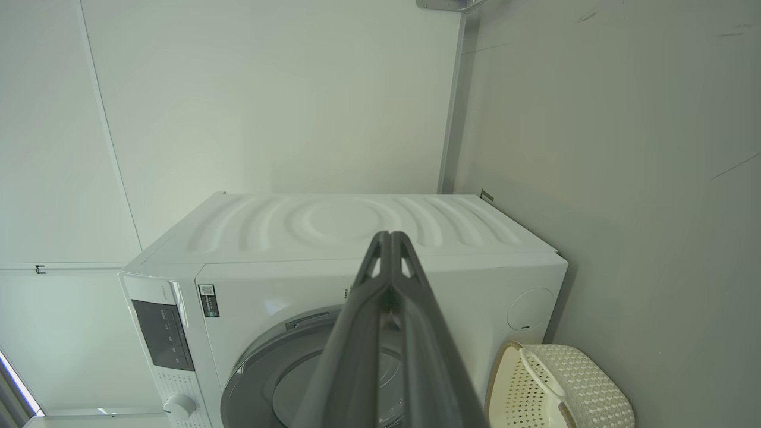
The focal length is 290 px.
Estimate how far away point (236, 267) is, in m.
0.496
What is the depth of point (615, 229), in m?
0.462
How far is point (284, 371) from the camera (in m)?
0.512
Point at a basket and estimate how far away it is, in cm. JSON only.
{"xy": [582, 399], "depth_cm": 41.3}
